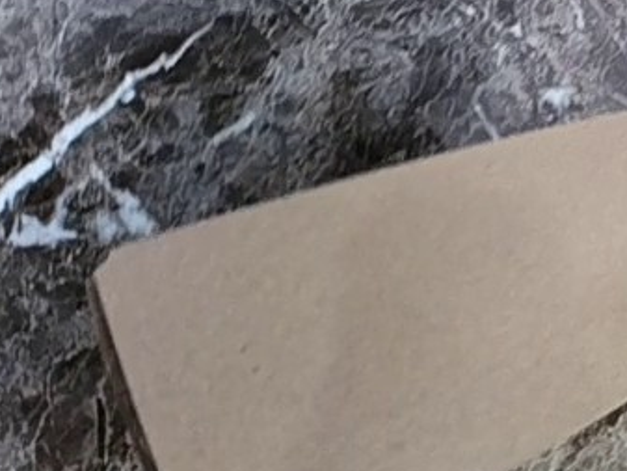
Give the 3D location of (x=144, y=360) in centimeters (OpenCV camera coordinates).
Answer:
(-2.4, 1.7, 8.5)

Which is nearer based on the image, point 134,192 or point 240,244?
point 240,244

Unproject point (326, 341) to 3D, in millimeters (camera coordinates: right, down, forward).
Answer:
(2, 15, 90)

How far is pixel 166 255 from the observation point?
92mm

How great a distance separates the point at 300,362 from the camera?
8.8 cm

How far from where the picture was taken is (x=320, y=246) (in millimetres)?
97

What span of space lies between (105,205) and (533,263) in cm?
12.7

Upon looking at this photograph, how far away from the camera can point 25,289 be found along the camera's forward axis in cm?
17.1

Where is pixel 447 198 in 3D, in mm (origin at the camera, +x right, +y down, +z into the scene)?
(22, -6, 105)

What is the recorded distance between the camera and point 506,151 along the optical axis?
112 millimetres

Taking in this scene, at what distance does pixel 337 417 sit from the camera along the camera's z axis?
3.38 inches

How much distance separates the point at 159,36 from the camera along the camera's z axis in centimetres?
19.9

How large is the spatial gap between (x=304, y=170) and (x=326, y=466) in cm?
12.9

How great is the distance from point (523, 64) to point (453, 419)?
0.18 metres

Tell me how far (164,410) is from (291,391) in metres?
0.02

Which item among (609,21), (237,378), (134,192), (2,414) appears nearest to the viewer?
(237,378)

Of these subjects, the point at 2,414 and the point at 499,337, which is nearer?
the point at 499,337

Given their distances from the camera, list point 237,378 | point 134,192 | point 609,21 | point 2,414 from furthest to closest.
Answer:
point 609,21
point 134,192
point 2,414
point 237,378

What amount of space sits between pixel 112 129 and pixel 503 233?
129 mm

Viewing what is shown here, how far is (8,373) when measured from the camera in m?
0.16

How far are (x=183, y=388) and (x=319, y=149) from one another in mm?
129

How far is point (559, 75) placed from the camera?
0.24 metres
